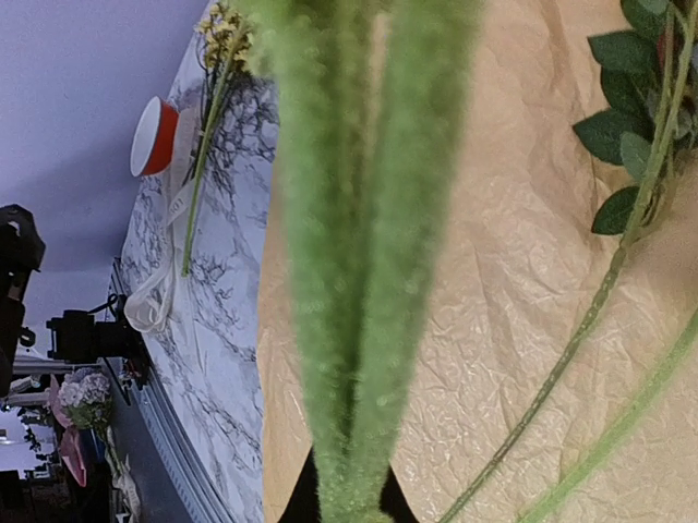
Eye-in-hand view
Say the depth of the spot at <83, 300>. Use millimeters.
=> It's 701 mm away.
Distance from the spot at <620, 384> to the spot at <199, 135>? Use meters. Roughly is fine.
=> Estimated: 0.47 m.
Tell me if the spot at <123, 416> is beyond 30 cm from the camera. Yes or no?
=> Yes
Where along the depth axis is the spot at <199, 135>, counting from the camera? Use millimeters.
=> Roughly 423 mm.
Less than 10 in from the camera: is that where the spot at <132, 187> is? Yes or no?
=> No
